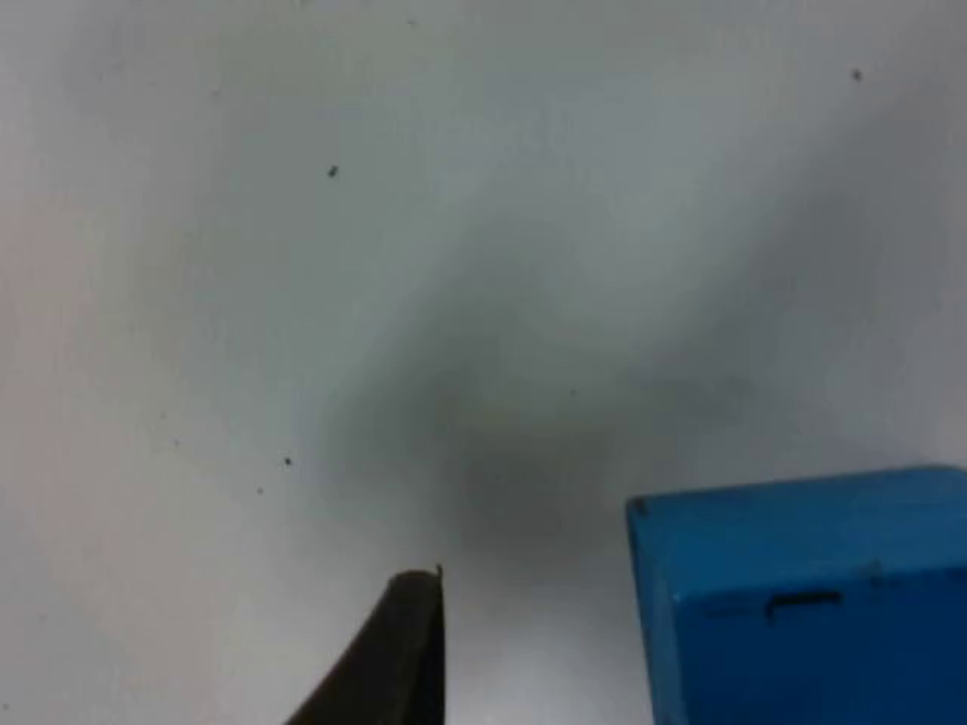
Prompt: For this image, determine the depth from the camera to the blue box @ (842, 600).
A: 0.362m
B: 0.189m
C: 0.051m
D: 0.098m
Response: D

